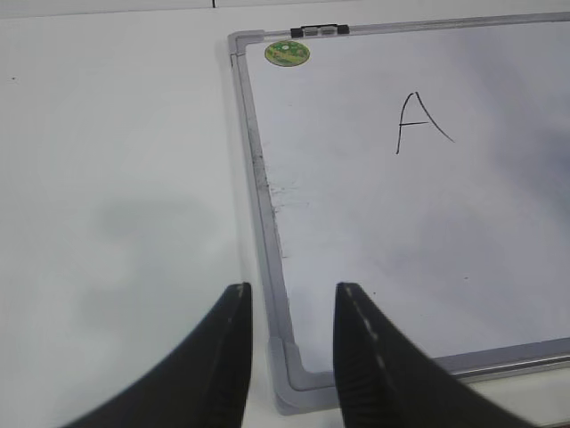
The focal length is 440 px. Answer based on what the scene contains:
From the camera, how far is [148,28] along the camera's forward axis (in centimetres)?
57.8

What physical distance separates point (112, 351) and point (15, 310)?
86 millimetres

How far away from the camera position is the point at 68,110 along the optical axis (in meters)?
0.478

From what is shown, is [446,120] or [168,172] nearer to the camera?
[168,172]

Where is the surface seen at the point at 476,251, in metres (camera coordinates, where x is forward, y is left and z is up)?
(0.365, -0.159, -0.043)

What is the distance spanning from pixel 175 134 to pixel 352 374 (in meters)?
0.400

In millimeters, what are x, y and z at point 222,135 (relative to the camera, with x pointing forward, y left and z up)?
(458, 66, 66)

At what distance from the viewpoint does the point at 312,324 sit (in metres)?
0.323

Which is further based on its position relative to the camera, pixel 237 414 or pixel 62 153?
pixel 62 153

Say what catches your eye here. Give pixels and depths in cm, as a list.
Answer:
- white table (116, 179): 41.7 cm

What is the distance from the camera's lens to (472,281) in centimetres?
34.8

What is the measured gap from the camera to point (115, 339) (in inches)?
12.68

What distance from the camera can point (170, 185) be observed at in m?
0.415

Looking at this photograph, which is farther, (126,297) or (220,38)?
(220,38)

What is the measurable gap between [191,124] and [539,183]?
1.143 ft

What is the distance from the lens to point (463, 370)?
303mm

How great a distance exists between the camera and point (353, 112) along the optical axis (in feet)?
1.549

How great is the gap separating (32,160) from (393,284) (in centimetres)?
35.7
